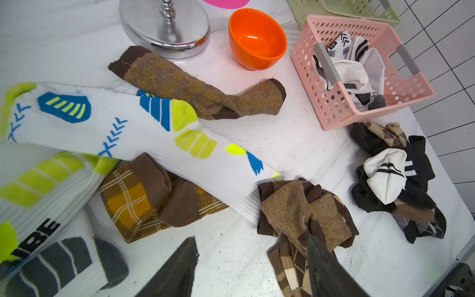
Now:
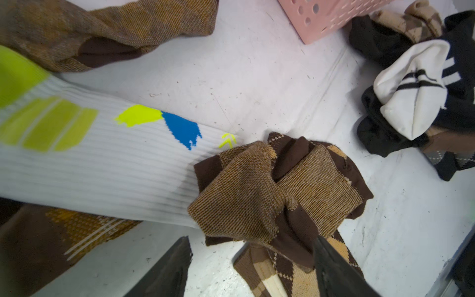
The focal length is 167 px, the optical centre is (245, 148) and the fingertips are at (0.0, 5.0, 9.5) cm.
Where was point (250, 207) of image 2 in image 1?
[291, 213]
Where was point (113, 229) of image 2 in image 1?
[218, 206]
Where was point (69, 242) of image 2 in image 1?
[200, 206]
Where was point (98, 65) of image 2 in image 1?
[217, 119]
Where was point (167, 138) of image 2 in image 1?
[247, 165]
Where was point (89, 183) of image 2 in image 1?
[212, 178]
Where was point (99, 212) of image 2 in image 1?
[214, 195]
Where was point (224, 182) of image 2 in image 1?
[279, 196]
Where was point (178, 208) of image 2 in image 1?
[245, 207]
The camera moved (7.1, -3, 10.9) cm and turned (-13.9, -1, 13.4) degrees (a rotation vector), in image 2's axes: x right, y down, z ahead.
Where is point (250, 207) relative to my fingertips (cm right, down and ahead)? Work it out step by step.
In image 1: (291, 213)
Lens distortion: small
With the camera's turn undone = (291, 213) rotated by (13.9, 1, -13.4) degrees = (300, 158)
Shift in x = 300 − 250 = 50 px
Pixels from centre = 300 − 245 = 55 px
Depth = (focal length × move right − pixels from centre × move ahead) ÷ shift = (167 × 7.1 − 55 × 10.9) ÷ 50 = (1185.7 − 599.5) ÷ 50 = 586.2 ÷ 50 = 11.7 cm
Right of the camera ≈ 0.3 cm
Down from the camera ≈ 3.9 cm
Offset = (right, down, depth) − fingertips = (0.3, 3.9, 11.7) − (0.0, 5.0, 9.5) = (0.3, -1.1, 2.2) cm
Between the fingers? no
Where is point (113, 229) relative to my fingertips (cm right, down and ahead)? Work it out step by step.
In image 1: (218, 206)
Lens distortion: small
With the camera's turn undone = (218, 206) rotated by (13.9, 1, -13.4) degrees = (231, 168)
Shift in x = 231 − 113 = 118 px
Pixels from centre = 231 − 245 = -14 px
Depth = (focal length × move right − pixels from centre × move ahead) ÷ shift = (167 × 7.1 − (-14) × 10.9) ÷ 118 = (1185.7 − (-152.6)) ÷ 118 = 1338.3 ÷ 118 = 11.3 cm
Right of the camera ≈ -9.0 cm
Down from the camera ≈ 5.2 cm
Offset = (right, down, depth) − fingertips = (-9.0, 5.2, 11.3) − (0.0, 5.0, 9.5) = (-9.0, 0.2, 1.8) cm
Between the fingers? no
